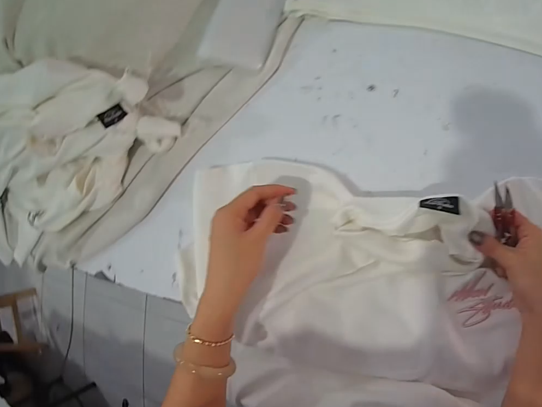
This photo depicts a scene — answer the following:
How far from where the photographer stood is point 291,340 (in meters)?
0.376

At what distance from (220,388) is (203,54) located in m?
0.432

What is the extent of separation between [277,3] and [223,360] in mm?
490

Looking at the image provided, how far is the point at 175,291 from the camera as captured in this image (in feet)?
1.416

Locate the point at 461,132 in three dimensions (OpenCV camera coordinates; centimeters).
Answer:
(23.7, -9.8, 37.4)

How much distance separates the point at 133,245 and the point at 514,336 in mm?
525

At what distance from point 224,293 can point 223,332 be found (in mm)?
39

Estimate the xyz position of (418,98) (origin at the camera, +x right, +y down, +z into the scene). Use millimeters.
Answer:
(185, -144, 396)

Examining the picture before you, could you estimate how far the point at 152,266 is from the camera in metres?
0.443

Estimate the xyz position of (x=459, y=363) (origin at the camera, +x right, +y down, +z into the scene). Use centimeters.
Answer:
(21.6, 19.1, 31.9)

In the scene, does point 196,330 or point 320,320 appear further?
point 320,320

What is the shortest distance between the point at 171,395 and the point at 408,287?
0.949 ft

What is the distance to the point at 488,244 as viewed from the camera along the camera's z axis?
0.290 meters

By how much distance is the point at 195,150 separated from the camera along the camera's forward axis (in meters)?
0.454

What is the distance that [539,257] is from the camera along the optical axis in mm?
254

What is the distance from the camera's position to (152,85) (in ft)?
1.523

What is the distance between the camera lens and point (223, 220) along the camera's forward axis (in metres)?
0.329

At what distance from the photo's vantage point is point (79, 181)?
0.433 meters

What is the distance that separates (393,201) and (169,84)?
361 millimetres
